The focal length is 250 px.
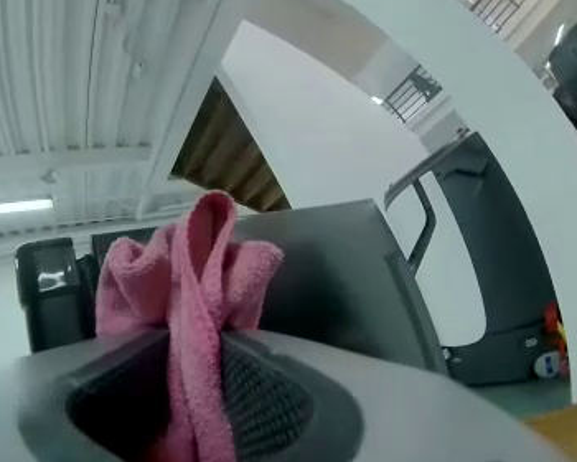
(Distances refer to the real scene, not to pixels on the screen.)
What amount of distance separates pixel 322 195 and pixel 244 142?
1394mm

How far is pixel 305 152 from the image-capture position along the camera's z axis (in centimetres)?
164.5

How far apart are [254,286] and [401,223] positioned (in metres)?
1.40

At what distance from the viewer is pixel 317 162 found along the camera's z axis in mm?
1672

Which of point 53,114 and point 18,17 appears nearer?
point 18,17

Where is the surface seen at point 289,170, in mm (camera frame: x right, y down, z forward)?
(14, -339, 1440)

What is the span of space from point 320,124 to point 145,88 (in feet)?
4.92

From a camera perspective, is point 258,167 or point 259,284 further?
point 258,167

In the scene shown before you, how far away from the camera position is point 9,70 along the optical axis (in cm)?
72.7

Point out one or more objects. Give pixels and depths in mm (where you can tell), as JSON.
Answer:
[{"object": "pink cloth", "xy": [193, 335], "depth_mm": 97}, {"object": "dark fridge", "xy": [327, 269]}]

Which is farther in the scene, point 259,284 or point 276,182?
point 276,182

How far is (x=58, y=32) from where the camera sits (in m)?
0.80

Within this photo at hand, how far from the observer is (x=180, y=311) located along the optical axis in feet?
0.33

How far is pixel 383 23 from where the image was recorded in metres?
0.71

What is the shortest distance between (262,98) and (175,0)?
3.031 ft

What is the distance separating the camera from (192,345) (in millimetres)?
97

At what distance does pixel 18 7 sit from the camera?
1.643 feet

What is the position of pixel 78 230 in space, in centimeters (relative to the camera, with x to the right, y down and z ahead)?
(-279.4, 4.8, 257.7)
